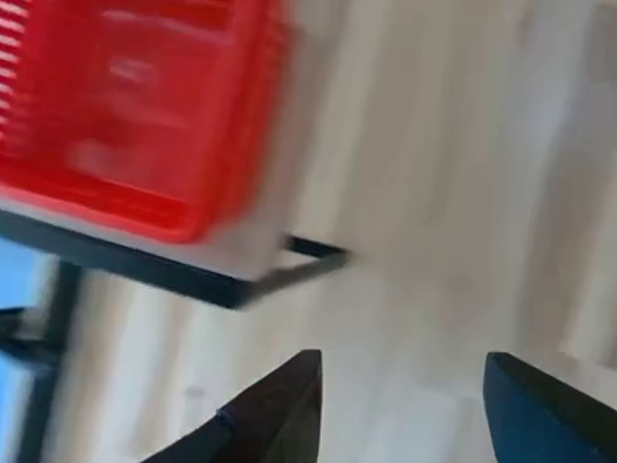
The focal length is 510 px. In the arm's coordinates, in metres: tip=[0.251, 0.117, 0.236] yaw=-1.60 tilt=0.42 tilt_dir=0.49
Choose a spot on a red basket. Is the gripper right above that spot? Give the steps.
Red basket: pixel (78, 94)
Spot straight below the gripper: (460, 319)
Gap right in the picture ≈ -0.169 m
Gap up in the picture ≈ 0.111 m
Picture right, in the arm's axes = (cos(yaw), sin(yaw)) = (cos(-1.60), sin(-1.60)) = (-0.029, -1.000)
Picture up, in the arm's axes = (-sin(yaw), cos(yaw)) = (1.000, -0.029)
Move = gap right × picture right + gap up × picture up = -0.169 × (-0.029, -1.000) + 0.111 × (1.000, -0.029) = (0.116, 0.166) m
Goal = tip + move = (0.251, 0.117) + (0.116, 0.166) = (0.367, 0.283) m
Distance to move = √(0.116² + 0.166²) = 0.203 m
Lined up (within 0.02 m)? 0.203 ≥ 0.02, so no
